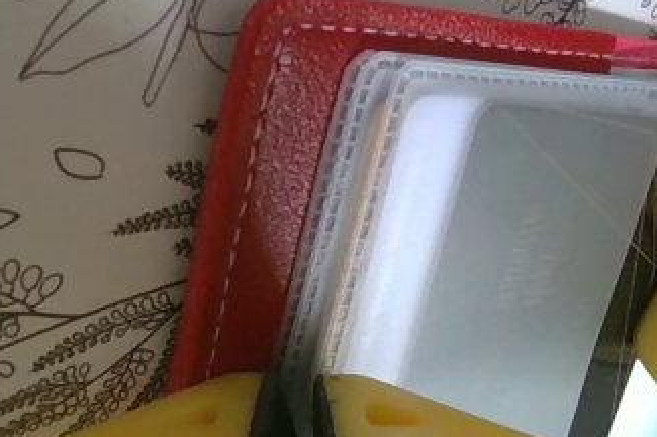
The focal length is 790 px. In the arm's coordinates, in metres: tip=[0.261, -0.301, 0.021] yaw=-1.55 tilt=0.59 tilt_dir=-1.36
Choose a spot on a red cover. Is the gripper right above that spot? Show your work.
Red cover: at (255, 164)
Where the gripper would land: (292, 409)
Gap right in the picture ≈ -0.003 m
Gap up in the picture ≈ 0.032 m
Picture right, in the arm's axes = (cos(yaw), sin(yaw)) = (cos(-1.55), sin(-1.55)) = (0.021, -1.000)
Picture up, in the arm's axes = (-sin(yaw), cos(yaw)) = (1.000, 0.021)
Move = gap right × picture right + gap up × picture up = -0.003 × (0.021, -1.000) + 0.032 × (1.000, 0.021) = (0.032, 0.004) m
New position = tip + move = (0.261, -0.301) + (0.032, 0.004) = (0.293, -0.297) m
Distance to move = √(0.032² + 0.004²) = 0.032 m
Lined up (within 0.02 m)? 0.032 ≥ 0.02, so no
